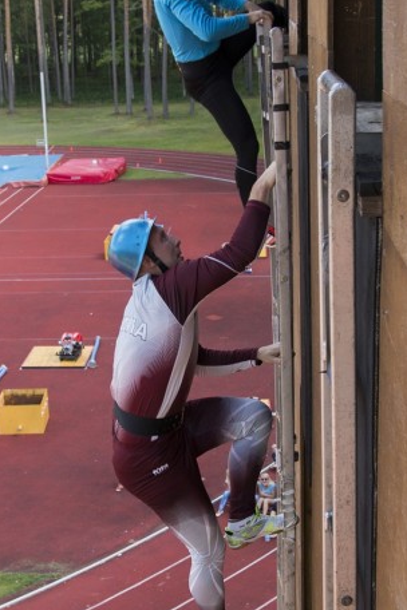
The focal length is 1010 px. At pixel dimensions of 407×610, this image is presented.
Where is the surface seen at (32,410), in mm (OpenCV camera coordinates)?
(-2814, 1732, 16723)

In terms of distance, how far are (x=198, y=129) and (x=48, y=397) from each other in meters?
33.4

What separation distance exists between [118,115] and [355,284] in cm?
5664

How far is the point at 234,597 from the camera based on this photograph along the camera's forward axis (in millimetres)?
12178

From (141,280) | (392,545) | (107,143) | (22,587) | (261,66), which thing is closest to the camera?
(392,545)

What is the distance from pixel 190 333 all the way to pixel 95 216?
28082mm

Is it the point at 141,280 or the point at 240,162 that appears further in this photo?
the point at 240,162

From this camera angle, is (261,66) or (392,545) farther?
(261,66)

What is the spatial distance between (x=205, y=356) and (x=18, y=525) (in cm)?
903

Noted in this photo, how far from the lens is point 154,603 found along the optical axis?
12.2m

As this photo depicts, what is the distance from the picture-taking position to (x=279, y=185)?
13.3ft

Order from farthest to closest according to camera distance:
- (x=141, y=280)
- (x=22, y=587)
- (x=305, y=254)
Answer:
1. (x=22, y=587)
2. (x=141, y=280)
3. (x=305, y=254)

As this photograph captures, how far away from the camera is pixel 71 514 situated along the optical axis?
47.3 feet

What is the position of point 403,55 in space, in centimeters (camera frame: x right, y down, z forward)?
(33, -41, 167)

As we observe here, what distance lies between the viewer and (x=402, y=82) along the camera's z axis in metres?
1.69

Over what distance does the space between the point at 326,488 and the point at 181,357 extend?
2.91 meters

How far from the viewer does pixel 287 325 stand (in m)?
4.31

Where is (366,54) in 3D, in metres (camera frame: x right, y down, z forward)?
(0.50, -0.77, 3.10)

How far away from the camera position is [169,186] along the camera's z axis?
123 feet

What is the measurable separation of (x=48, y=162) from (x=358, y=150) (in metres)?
38.7

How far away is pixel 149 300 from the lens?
5.21 meters

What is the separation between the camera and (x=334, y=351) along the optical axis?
213cm

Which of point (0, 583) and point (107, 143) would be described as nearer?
point (0, 583)
